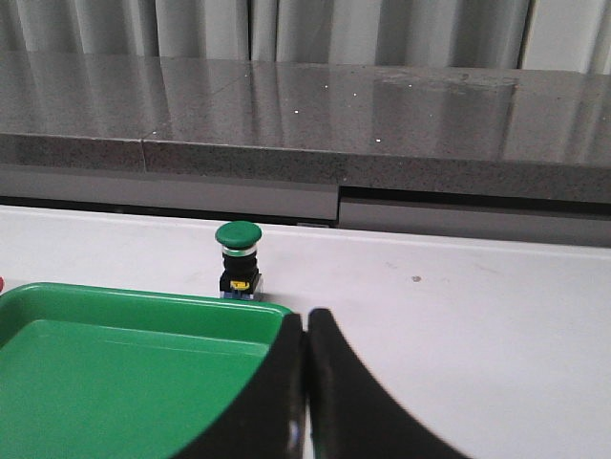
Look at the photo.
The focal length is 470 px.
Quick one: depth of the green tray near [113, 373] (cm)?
35 cm
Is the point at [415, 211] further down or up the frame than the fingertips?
up
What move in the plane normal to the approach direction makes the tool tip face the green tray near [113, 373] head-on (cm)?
14 cm left / 16 cm down
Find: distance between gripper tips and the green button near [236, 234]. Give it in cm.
28 cm
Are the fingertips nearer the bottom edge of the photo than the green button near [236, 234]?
yes
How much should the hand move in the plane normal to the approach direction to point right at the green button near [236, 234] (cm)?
6 cm left / 8 cm down
